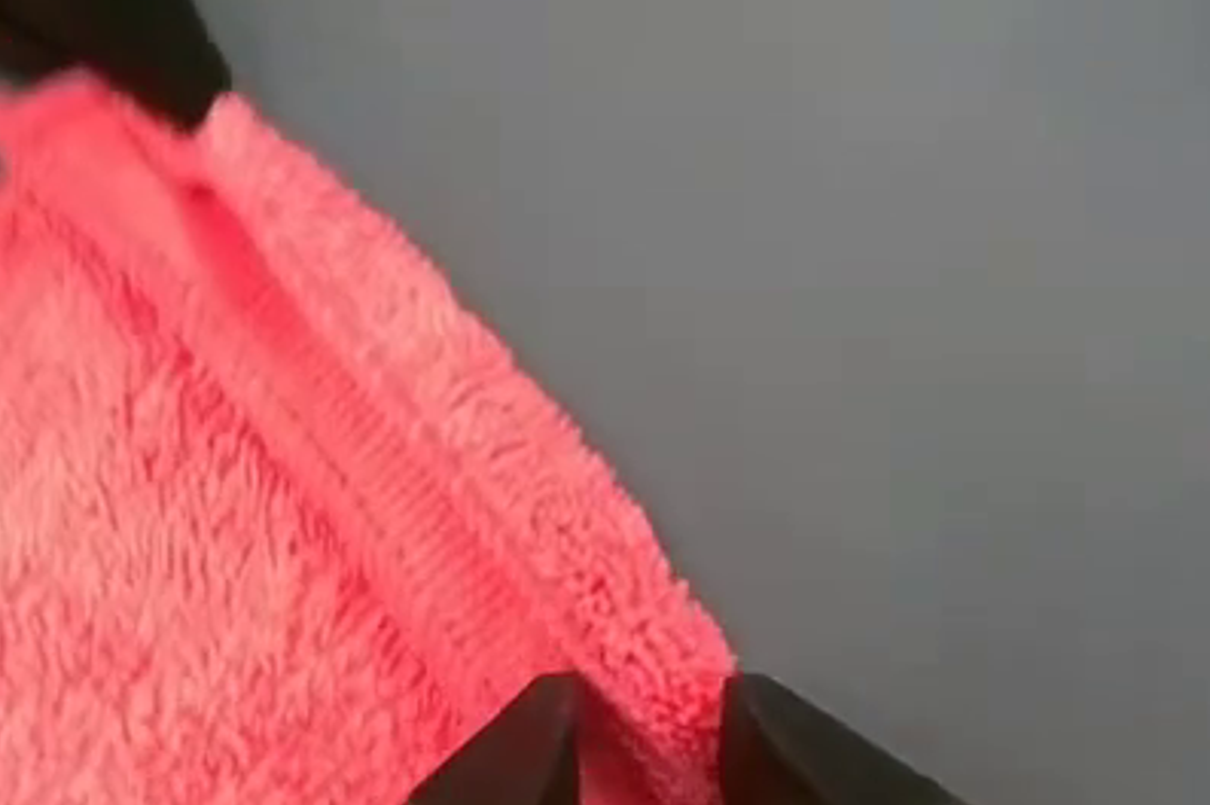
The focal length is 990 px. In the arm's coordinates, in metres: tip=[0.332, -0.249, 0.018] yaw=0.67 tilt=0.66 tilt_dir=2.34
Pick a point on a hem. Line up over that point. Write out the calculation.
Hem: at (486, 574)
Going straight down, the gripper lands at: (648, 730)
Offset right in the image ≈ -0.019 m
Offset up in the image ≈ 0.019 m
Image right, in the arm's axes = (cos(yaw), sin(yaw)) = (cos(0.67), sin(0.67)) = (0.784, 0.621)
Image up, in the arm's axes = (-sin(yaw), cos(yaw)) = (-0.621, 0.784)
Move = offset right × image right + offset up × image up = -0.019 × (0.784, 0.621) + 0.019 × (-0.621, 0.784) = (-0.027, 0.003) m
Target = tip + move = (0.332, -0.249) + (-0.027, 0.003) = (0.305, -0.246) m
Distance to move = √((-0.027)² + 0.003²) = 0.027 m
Lined up already (within 0.02 m)? 0.027 ≥ 0.02, so no
